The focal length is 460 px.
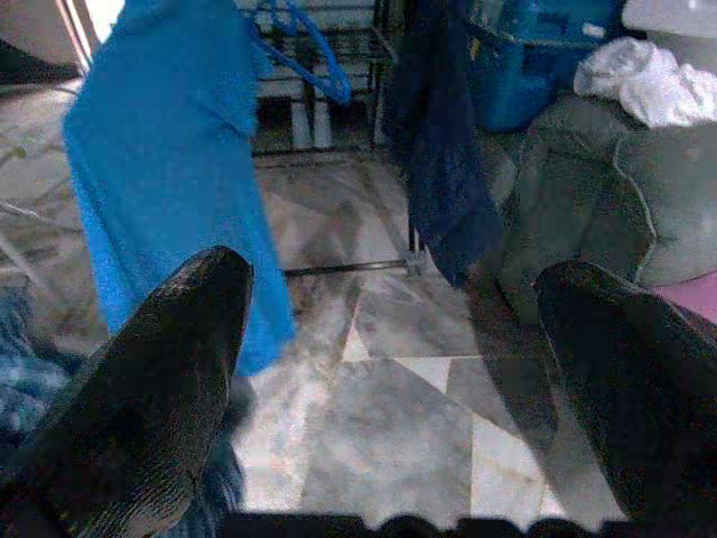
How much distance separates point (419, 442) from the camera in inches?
34.21

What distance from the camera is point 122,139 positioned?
54.6 centimetres

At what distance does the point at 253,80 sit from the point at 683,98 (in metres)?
0.634

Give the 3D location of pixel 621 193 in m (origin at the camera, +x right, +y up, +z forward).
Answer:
(0.396, 0.103, 0.679)

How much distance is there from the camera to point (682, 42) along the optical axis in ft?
2.386

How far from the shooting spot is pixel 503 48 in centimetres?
86.0

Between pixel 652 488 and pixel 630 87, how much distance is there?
2.622 feet

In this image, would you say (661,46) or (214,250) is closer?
(214,250)

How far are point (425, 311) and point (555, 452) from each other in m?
0.424

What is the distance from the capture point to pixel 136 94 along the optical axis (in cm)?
54.8

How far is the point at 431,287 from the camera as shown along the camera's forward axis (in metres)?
1.205

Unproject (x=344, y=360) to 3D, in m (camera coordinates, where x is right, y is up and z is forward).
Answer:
(-0.030, -0.222, 1.023)

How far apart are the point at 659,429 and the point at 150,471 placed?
0.234 feet

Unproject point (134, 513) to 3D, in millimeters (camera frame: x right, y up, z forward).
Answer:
(-30, -34, 61)

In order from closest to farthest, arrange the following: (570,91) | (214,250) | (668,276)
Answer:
(214,250)
(668,276)
(570,91)

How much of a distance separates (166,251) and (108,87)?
0.217 m

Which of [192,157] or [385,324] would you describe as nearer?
[192,157]

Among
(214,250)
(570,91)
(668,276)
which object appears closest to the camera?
(214,250)

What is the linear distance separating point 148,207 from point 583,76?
2.478 ft

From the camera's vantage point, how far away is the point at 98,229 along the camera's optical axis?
21.26 inches

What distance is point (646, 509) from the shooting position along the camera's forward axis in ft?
0.219

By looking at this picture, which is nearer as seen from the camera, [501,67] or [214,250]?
[214,250]

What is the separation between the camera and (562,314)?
0.092m
